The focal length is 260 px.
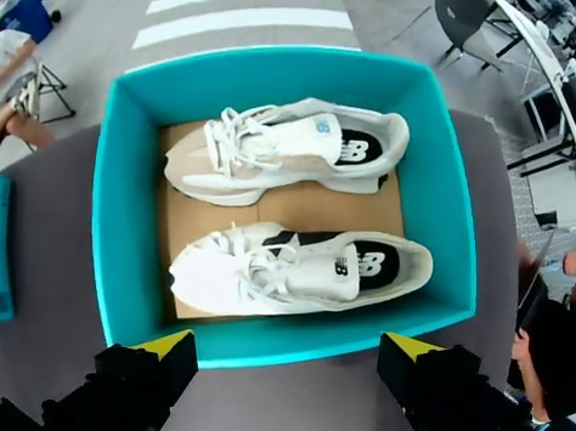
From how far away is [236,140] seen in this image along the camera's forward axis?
252 millimetres

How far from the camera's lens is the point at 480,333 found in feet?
1.130

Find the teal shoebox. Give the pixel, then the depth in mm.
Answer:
(114, 237), 210 mm

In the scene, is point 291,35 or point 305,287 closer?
point 305,287

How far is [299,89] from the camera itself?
301 millimetres

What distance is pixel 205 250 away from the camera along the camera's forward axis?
9.96 inches

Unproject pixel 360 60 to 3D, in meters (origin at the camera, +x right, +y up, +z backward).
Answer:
(0.080, 0.177, -0.242)

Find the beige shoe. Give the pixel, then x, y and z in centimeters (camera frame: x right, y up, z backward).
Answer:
(283, 151), at (-0.4, 6.6, -25.5)

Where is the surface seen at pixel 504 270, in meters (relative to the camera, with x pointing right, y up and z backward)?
(0.435, -0.095, -0.368)

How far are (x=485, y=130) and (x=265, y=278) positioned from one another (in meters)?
0.544

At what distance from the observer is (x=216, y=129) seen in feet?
0.824

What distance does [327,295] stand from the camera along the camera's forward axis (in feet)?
0.749

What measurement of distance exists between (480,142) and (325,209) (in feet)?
1.254

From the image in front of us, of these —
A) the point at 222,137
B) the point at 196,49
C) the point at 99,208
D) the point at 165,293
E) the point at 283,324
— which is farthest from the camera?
the point at 196,49

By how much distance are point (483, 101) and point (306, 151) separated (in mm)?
2061

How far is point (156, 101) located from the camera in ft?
0.890

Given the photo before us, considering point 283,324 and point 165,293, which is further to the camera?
point 165,293

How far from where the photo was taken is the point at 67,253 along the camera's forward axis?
0.994 feet

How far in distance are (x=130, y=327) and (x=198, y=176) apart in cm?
17.9
